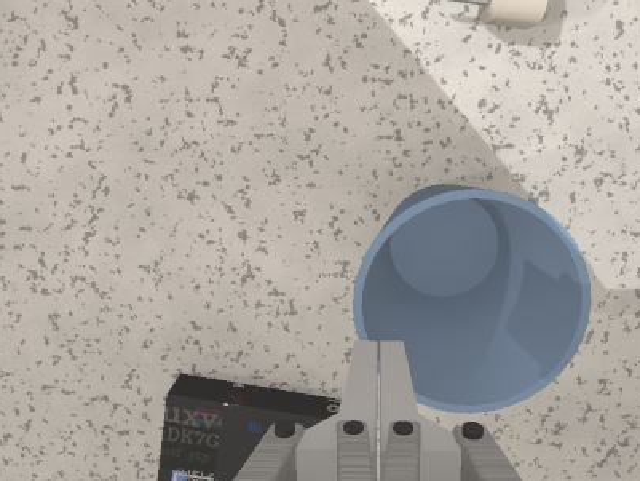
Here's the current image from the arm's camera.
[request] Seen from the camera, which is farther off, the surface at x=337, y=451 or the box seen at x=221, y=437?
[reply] The box seen at x=221, y=437 is the farther one.
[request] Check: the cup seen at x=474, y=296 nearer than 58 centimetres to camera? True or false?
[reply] true
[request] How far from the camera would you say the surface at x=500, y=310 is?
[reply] The depth is 23.2 centimetres.
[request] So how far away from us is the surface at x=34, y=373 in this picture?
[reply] It's about 29.4 centimetres away.
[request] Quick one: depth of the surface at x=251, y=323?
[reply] Estimated at 27.7 centimetres.
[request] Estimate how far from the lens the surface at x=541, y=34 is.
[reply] About 23.0 centimetres from the camera.
